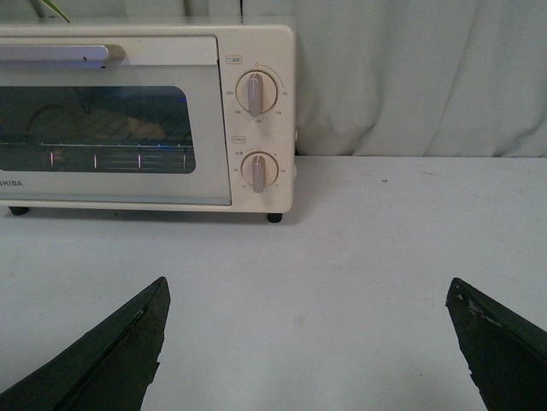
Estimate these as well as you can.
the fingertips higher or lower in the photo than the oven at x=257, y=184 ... lower
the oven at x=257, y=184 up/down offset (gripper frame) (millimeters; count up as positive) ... -71
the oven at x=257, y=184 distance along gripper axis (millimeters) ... 215
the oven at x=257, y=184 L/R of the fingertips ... left
